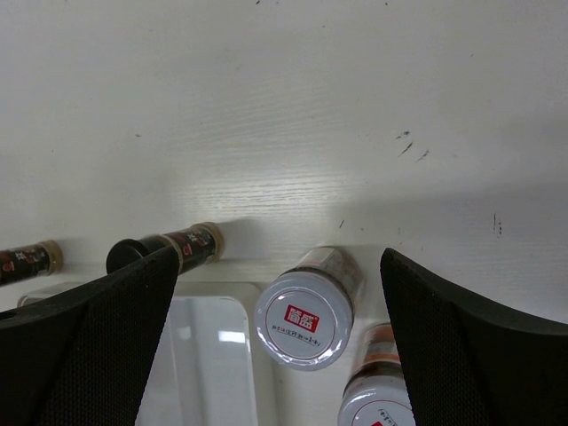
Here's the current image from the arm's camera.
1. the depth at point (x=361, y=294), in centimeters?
27.9 centimeters
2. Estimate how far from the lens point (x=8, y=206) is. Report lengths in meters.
0.411 meters
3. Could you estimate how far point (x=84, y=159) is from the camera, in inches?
14.6 inches
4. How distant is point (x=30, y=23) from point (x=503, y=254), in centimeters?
51.9 centimeters
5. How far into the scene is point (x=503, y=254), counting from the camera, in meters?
0.261 meters
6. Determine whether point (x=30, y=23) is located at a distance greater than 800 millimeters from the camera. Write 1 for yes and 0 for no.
0
